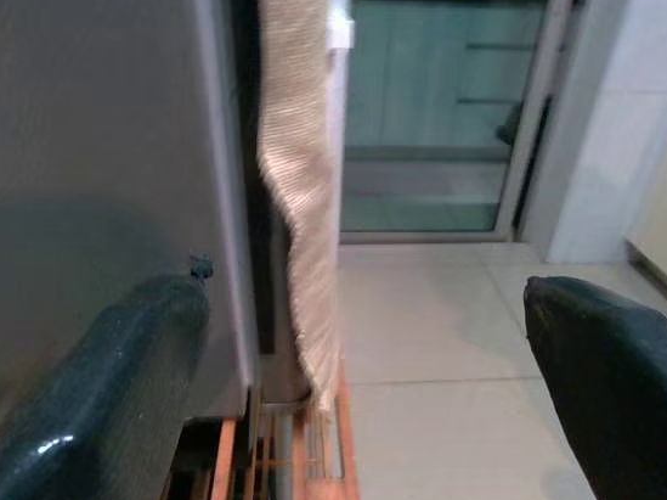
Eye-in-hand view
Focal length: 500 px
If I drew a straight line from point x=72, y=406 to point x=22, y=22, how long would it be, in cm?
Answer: about 15.7 cm
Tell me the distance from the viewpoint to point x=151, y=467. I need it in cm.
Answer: about 7.2 cm
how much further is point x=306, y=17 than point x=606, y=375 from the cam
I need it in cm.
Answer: about 11.0 cm
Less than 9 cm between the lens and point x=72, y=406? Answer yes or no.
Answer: yes
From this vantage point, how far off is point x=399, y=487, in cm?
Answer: about 88.5 cm
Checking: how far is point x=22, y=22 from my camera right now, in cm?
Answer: about 16.1 cm
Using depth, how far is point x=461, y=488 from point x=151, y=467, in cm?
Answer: about 94.1 cm
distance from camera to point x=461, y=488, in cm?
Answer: about 88.8 cm
